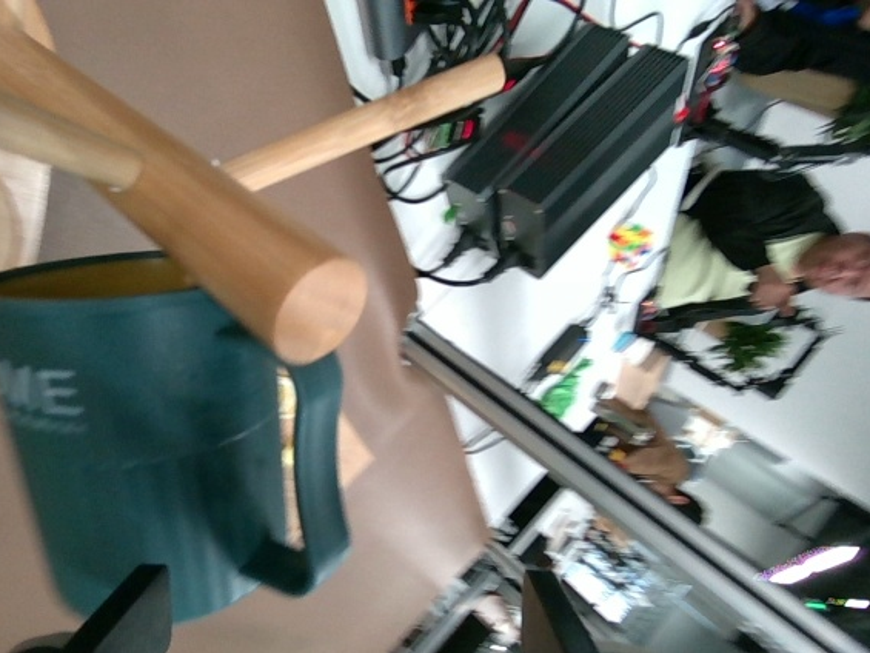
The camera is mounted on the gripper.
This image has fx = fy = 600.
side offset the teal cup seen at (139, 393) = 4.8cm to the left
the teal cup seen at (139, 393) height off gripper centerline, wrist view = 6.0cm up
